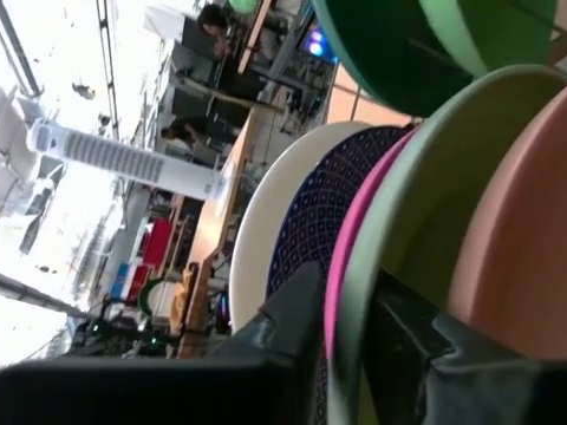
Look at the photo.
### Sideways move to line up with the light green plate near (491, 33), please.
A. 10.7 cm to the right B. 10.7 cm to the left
A

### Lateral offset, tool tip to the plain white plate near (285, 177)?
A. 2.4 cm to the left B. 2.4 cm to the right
A

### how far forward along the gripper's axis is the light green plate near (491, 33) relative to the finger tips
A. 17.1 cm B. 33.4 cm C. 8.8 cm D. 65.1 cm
A

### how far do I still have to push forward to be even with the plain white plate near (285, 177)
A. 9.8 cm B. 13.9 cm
B

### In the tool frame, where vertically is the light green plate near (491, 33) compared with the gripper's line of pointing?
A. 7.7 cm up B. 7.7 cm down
A

